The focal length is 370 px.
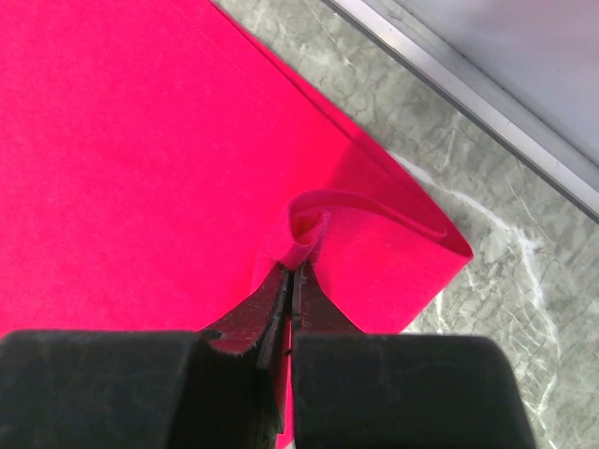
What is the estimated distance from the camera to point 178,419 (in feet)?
0.101

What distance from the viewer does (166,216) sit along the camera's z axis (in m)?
0.227

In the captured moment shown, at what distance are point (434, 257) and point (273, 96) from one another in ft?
0.423

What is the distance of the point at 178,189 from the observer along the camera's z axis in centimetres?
22.3

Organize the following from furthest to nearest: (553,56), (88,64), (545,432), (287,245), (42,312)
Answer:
1. (42,312)
2. (545,432)
3. (88,64)
4. (553,56)
5. (287,245)

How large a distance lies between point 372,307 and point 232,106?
143mm

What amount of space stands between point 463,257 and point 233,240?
0.135 m

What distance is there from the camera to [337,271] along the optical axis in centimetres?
21.5

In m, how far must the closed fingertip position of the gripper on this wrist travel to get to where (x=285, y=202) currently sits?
0.074

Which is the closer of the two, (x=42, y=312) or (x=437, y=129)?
(x=437, y=129)

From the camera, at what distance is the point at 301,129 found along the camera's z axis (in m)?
0.208

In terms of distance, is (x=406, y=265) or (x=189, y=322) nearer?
(x=406, y=265)

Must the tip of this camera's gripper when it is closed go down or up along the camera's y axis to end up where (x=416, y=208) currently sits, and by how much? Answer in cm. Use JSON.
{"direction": "up", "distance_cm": 2.7}

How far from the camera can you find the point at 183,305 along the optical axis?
23.9 centimetres

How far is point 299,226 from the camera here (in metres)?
0.177

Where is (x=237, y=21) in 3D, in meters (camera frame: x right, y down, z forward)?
(-0.038, -0.110, 0.199)

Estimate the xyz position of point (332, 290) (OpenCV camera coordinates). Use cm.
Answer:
(1.5, 4.0, 21.8)

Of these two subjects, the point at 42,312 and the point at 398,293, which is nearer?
the point at 398,293

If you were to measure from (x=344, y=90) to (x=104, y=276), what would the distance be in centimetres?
19.3

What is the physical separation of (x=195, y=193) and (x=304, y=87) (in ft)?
0.293

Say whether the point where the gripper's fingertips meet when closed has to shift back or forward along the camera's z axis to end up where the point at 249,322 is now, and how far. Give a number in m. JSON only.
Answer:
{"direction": "back", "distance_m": 0.065}

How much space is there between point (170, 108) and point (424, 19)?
5.83 inches

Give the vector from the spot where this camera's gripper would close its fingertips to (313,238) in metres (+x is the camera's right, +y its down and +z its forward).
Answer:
(0.008, -0.012, 0.007)

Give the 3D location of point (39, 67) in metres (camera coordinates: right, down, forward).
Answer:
(-0.158, -0.092, 0.215)

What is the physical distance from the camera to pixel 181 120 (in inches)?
8.42

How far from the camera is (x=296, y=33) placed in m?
0.197

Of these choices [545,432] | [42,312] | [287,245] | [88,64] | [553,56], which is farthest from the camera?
[42,312]
